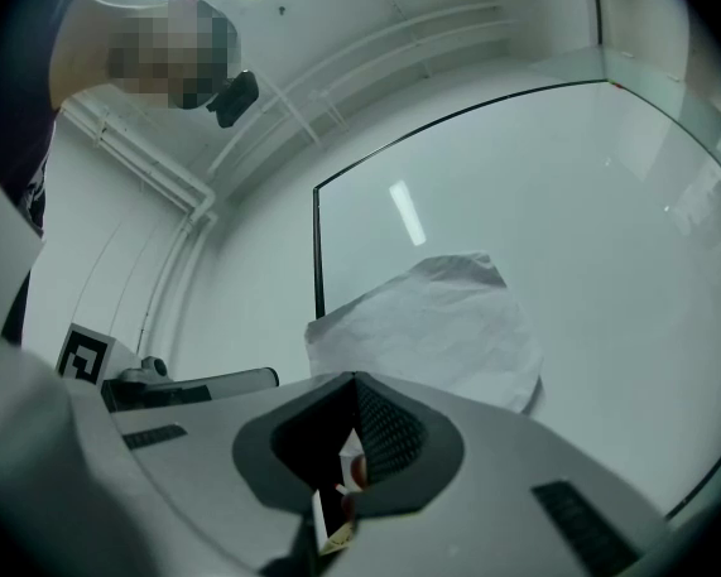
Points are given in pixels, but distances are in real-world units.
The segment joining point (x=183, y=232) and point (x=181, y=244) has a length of thirteen centimetres.
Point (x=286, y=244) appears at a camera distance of one hundred ten centimetres.
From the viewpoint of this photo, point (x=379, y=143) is one hundred ten centimetres away.
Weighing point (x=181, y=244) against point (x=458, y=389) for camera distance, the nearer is point (x=458, y=389).
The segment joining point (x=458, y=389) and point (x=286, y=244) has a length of one hundred fifteen centimetres.
